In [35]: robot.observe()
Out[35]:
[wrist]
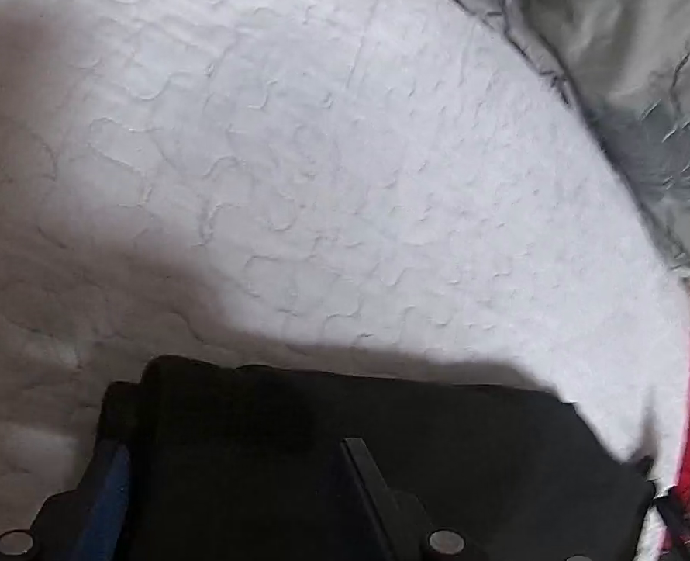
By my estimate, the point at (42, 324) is 11.6 centimetres from the camera.
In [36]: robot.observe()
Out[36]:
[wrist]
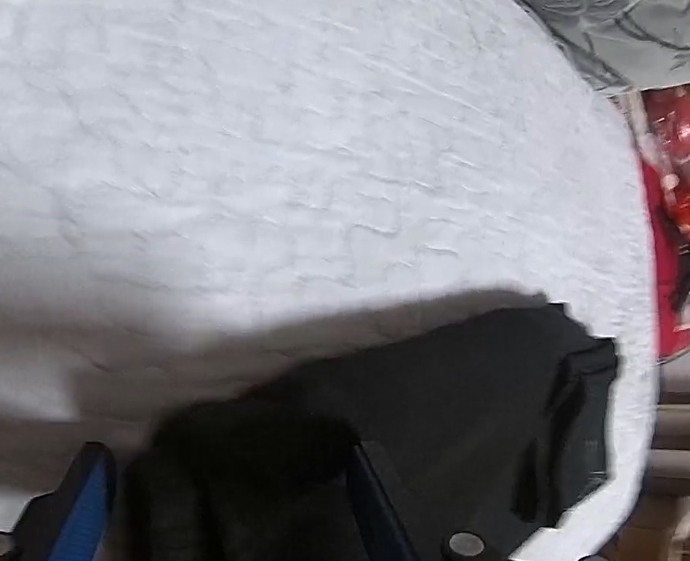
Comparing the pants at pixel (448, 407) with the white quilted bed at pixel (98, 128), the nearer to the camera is the white quilted bed.
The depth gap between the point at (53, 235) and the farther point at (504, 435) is 10.5 centimetres.
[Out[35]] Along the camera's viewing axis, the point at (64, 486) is 11.1 centimetres out.
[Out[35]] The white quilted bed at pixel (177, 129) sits 15.4 centimetres from the camera.
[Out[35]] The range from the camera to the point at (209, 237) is 15.5 centimetres.
